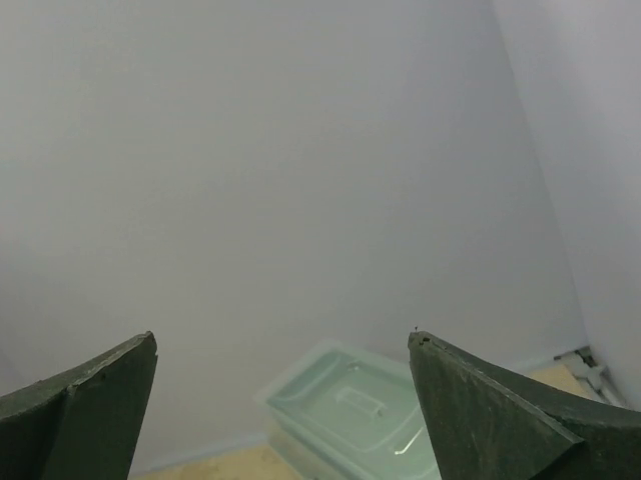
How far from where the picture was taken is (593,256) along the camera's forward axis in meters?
0.670

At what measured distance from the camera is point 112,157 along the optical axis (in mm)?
785

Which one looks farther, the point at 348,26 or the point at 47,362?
the point at 47,362

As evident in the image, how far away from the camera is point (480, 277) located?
822mm

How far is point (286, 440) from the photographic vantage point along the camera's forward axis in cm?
69.7

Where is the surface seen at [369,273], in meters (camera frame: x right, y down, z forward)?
(0.090, 0.064, 0.833)

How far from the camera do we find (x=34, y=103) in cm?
75.9

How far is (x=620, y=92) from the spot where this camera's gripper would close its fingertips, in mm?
464

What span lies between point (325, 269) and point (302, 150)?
0.751 feet

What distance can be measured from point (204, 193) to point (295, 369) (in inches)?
14.25

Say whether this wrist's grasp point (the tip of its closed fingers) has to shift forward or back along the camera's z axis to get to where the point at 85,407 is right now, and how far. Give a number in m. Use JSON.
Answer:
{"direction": "back", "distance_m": 0.070}

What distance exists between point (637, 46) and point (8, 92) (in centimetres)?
92.7

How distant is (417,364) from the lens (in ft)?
0.397

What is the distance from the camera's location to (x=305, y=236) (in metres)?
0.815

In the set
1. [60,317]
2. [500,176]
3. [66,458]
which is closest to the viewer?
[66,458]

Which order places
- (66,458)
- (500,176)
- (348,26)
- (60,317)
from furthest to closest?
(60,317), (500,176), (348,26), (66,458)

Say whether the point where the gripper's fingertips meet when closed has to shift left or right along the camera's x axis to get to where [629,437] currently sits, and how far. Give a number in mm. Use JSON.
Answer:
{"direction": "right", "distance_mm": 45}

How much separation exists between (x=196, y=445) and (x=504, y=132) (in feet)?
3.043

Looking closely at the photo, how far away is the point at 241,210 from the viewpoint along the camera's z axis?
806 mm

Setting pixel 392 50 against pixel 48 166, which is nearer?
pixel 392 50

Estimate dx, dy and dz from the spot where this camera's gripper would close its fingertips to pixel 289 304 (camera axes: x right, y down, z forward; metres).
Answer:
(-0.050, 0.101, 0.719)

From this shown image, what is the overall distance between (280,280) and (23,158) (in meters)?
0.552

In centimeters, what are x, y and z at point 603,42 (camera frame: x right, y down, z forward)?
(27.5, -19.3, 44.5)

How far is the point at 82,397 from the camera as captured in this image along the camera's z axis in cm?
7.6

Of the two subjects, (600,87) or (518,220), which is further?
(518,220)

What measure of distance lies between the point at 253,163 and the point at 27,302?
0.610 metres

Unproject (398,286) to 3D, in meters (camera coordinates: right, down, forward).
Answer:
(0.145, 0.089, 0.839)
